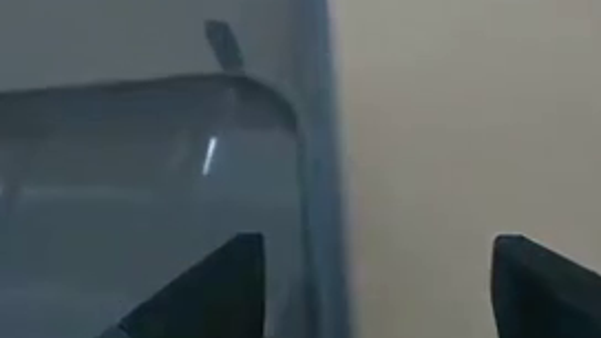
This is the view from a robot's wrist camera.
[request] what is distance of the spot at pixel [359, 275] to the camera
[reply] Close to 7.0 in.
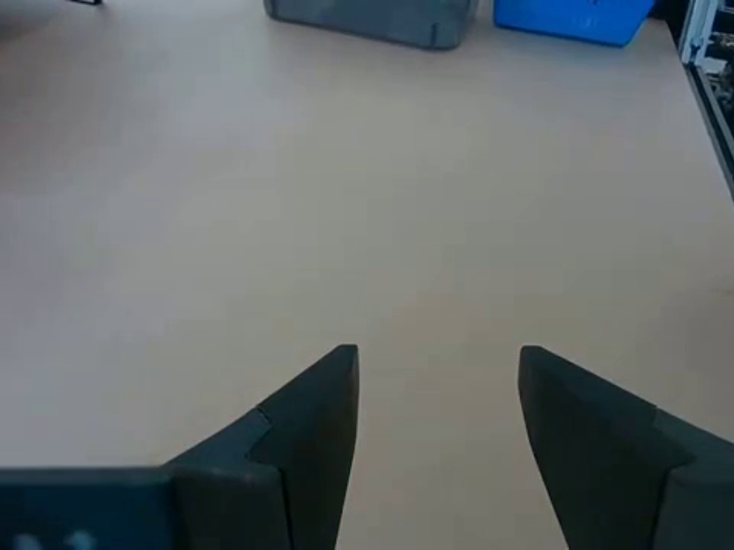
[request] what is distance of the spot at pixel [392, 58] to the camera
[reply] Close to 18.2 in.
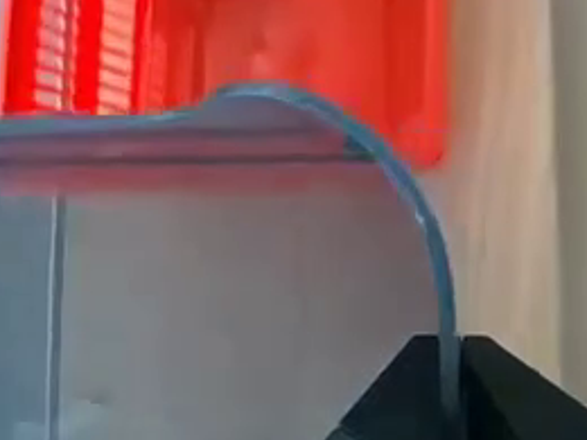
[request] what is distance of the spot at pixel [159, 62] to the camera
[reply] Close to 14.6 in.
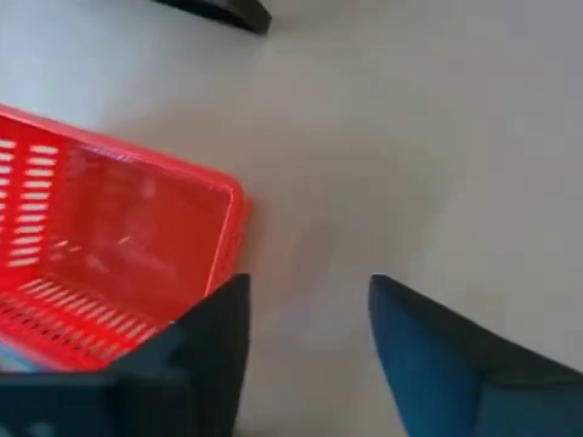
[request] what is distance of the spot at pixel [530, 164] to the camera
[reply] Close to 7.7 in.
